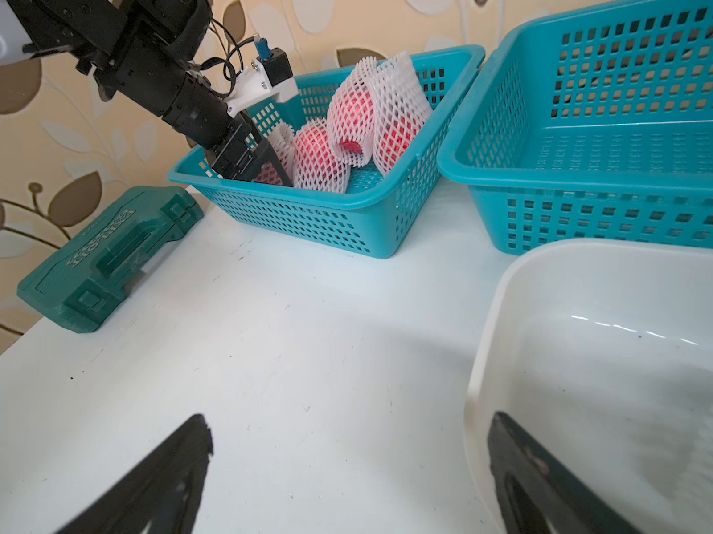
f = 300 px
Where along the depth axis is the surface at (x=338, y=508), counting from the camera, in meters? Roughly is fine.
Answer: The depth is 0.19 m.
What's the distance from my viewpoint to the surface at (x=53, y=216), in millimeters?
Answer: The camera is 514 mm from the surface at (x=53, y=216).
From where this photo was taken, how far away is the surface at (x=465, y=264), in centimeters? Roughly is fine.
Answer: 28 cm or so.
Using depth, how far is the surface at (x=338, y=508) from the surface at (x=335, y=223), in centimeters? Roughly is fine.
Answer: 21 cm or so.
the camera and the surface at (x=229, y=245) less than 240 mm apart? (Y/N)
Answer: N
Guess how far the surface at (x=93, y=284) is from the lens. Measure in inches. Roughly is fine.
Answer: That's 15 in.
